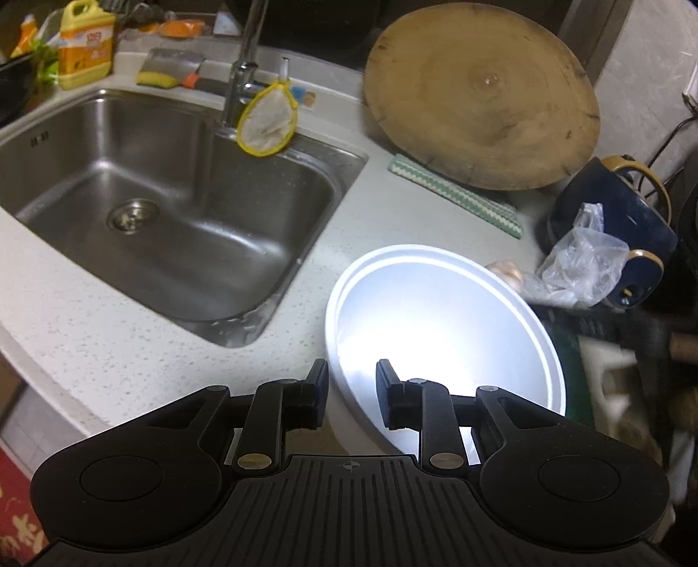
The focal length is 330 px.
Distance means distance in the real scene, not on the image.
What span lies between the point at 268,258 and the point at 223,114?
26.2 cm

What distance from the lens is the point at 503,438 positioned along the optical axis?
6.5 centimetres

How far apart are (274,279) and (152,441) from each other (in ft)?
1.592

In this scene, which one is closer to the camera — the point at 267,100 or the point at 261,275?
the point at 267,100

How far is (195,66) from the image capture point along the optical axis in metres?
0.499

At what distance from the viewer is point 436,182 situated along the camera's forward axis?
45.7cm

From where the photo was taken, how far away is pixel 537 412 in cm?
7.5

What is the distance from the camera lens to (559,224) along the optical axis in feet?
1.380

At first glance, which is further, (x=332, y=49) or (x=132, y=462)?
(x=332, y=49)

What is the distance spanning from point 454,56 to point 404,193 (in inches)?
10.04

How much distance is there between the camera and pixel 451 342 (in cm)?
21.4

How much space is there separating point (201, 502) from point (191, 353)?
164mm

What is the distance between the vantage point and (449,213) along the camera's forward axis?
17.25 inches

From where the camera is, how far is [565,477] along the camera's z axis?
47 mm

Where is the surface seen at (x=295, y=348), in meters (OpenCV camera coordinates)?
(-0.037, 0.042, 0.222)

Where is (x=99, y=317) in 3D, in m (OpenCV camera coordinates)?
(-0.175, 0.021, 0.180)

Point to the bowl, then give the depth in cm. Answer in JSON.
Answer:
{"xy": [441, 323], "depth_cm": 21.4}

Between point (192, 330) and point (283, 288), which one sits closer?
point (192, 330)
